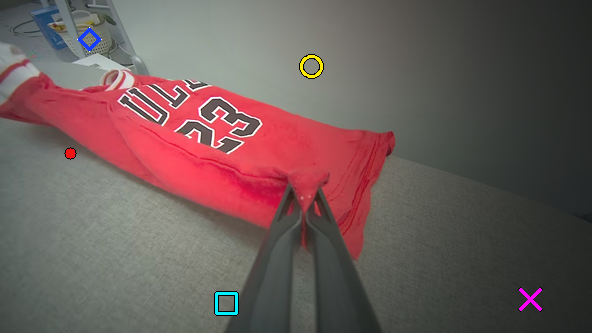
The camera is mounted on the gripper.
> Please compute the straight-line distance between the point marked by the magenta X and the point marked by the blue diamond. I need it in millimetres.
1807 mm
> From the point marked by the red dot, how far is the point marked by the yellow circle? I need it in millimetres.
387 mm
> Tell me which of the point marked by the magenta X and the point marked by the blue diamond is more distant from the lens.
the point marked by the blue diamond
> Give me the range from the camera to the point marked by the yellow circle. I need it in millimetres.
440 mm
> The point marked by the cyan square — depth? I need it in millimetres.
160 mm
